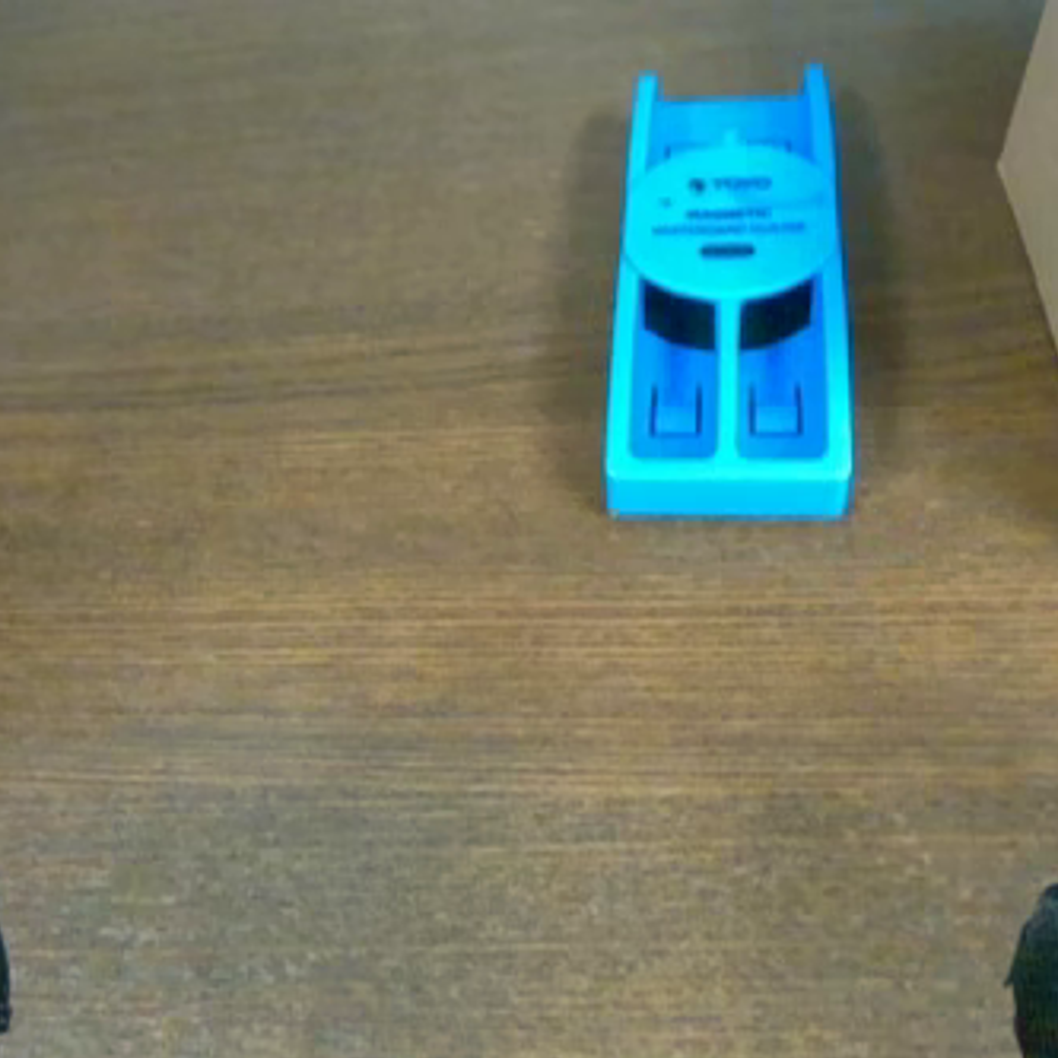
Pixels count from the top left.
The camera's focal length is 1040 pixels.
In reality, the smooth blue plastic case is 52 millimeters wide.
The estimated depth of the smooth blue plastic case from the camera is 226 millimeters.
